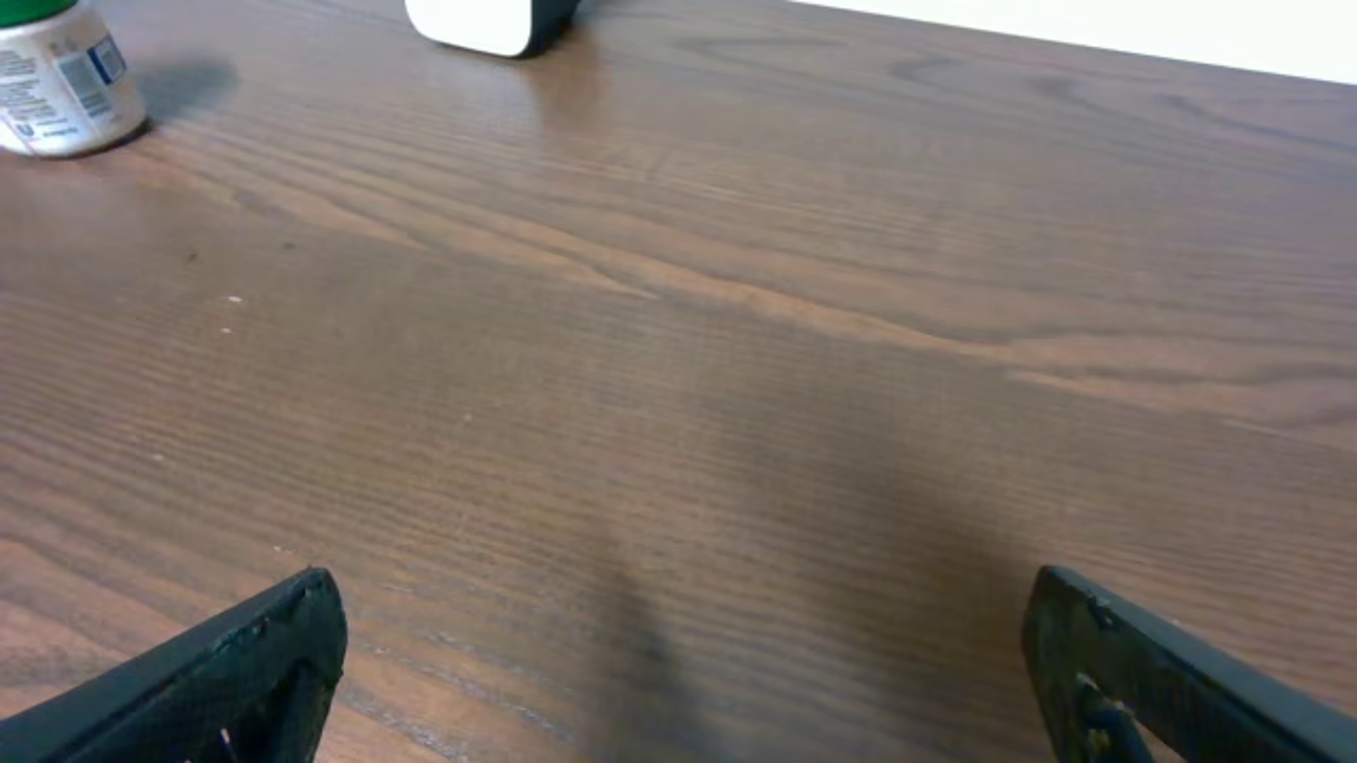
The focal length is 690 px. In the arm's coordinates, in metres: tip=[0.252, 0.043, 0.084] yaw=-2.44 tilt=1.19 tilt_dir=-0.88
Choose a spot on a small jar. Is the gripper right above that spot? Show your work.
Small jar: at (73, 107)
Where the gripper would land: below the picture
Gap right in the picture ≈ -0.289 m
Gap up in the picture ≈ 0.279 m
Picture right, in the arm's axes = (cos(yaw), sin(yaw)) = (cos(-2.44), sin(-2.44)) = (-0.764, -0.645)
Picture up, in the arm's axes = (-sin(yaw), cos(yaw)) = (0.645, -0.764)
Move = gap right × picture right + gap up × picture up = -0.289 × (-0.764, -0.645) + 0.279 × (0.645, -0.764) = (0.401, -0.027) m
Goal = tip + move = (0.252, 0.043) + (0.401, -0.027) = (0.653, 0.016) m
Length of the move = √(0.401² + (-0.027)²) = 0.402 m
Lined up (within 0.02 m)? 0.402 ≥ 0.02, so no
